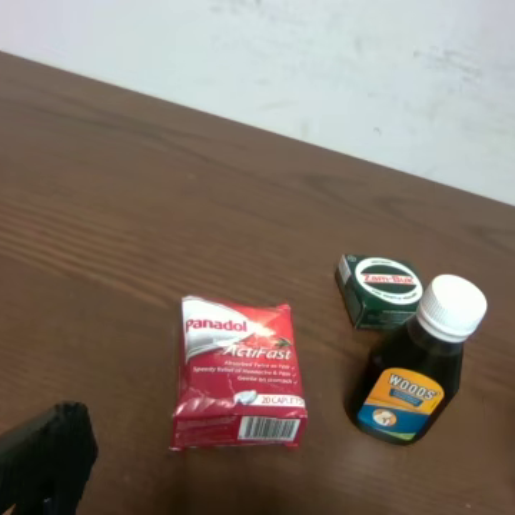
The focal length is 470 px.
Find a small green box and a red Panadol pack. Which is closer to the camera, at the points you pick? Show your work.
Small green box: pixel (379, 283), depth ≈ 36.1 cm
Red Panadol pack: pixel (239, 408), depth ≈ 23.8 cm
Comparison: 23.8 < 36.1
Closer to the camera: red Panadol pack
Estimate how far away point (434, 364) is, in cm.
23.8
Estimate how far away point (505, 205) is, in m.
0.620
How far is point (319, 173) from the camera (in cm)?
55.8
